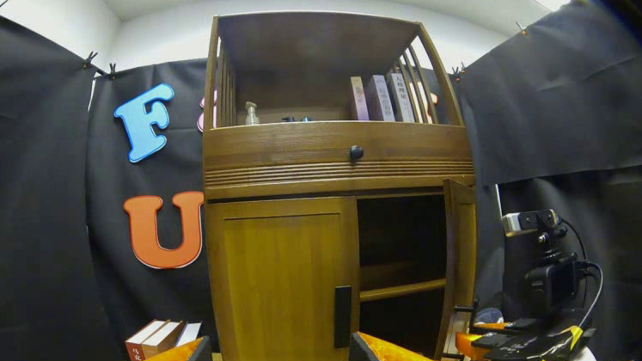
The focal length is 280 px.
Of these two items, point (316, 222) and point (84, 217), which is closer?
point (316, 222)

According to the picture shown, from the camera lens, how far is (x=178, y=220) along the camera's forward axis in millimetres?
832

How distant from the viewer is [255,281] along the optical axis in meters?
0.43

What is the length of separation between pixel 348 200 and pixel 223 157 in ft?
0.76

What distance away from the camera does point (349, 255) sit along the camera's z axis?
0.46 metres

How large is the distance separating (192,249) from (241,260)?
501 mm

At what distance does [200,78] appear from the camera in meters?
0.95

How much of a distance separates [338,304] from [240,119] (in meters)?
0.69

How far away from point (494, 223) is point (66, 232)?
163.5cm

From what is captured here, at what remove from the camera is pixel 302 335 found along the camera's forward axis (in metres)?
0.42

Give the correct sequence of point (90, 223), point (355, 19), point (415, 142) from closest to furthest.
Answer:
point (415, 142)
point (355, 19)
point (90, 223)

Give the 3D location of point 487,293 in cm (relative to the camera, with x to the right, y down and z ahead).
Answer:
(74.4, 50.6, 93.5)

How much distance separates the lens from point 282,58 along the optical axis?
77.0cm

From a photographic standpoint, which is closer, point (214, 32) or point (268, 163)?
point (268, 163)

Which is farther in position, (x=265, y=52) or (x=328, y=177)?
(x=265, y=52)

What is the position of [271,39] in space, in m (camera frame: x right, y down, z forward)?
(-0.121, -0.456, 0.675)

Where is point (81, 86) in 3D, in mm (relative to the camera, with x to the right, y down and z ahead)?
(-878, -468, 694)

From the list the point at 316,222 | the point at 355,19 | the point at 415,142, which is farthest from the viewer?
the point at 355,19

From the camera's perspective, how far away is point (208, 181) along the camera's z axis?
0.44 meters

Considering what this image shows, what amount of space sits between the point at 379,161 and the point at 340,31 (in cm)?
46.9

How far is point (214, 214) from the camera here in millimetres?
435

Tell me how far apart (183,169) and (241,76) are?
417 mm

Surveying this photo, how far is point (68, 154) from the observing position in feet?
2.10
